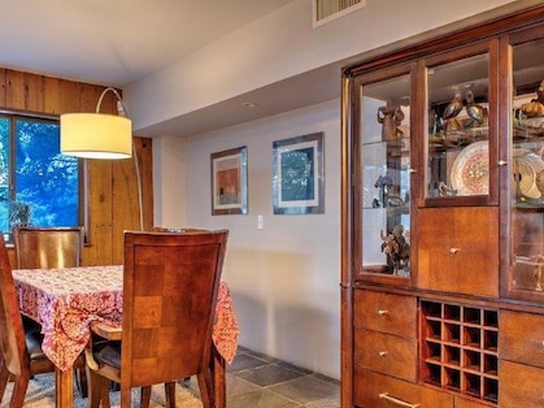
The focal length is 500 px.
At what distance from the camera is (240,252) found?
14.7 feet

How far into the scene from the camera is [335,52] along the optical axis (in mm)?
2762

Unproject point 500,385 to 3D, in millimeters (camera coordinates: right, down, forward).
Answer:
(956, 758, 2036)

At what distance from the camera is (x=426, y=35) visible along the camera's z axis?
7.64 ft

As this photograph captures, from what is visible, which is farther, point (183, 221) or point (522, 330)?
point (183, 221)

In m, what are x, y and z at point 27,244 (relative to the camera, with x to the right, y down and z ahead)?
(-1.80, 0.31, 3.82)

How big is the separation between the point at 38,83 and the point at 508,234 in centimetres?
416

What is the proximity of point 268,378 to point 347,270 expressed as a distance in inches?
49.2

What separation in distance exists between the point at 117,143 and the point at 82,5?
85 centimetres

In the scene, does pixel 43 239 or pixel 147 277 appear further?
pixel 43 239

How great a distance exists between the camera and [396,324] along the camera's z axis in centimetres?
246

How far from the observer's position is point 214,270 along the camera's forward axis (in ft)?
7.74

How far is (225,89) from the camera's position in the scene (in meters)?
3.67

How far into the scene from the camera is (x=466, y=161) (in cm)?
232

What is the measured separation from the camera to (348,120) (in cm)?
272

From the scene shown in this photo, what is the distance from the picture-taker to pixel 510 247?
201 cm

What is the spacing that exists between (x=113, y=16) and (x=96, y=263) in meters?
2.43

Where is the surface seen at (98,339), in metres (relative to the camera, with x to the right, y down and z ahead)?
(-0.91, 0.71, 2.67)

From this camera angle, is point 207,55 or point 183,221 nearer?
point 207,55

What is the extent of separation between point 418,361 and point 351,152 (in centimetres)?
113

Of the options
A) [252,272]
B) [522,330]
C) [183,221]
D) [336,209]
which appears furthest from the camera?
[183,221]

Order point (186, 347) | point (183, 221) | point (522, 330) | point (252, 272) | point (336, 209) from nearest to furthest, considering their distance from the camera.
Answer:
point (522, 330) → point (186, 347) → point (336, 209) → point (252, 272) → point (183, 221)

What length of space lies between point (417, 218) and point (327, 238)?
49.2 inches
